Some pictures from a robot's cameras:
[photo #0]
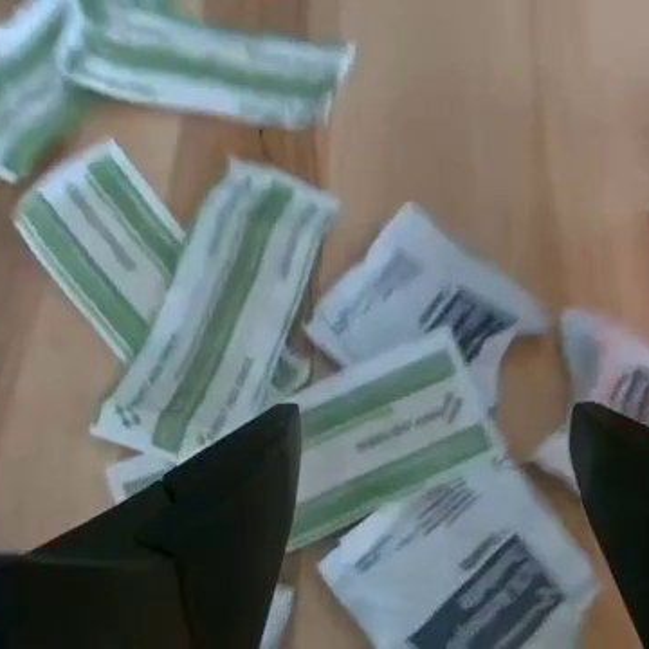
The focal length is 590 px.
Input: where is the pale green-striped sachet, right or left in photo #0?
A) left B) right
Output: A
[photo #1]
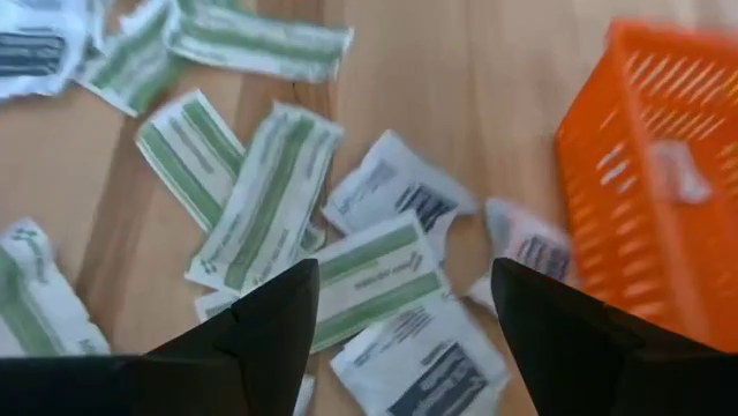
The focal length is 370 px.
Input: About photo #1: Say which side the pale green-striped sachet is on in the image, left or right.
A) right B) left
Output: B
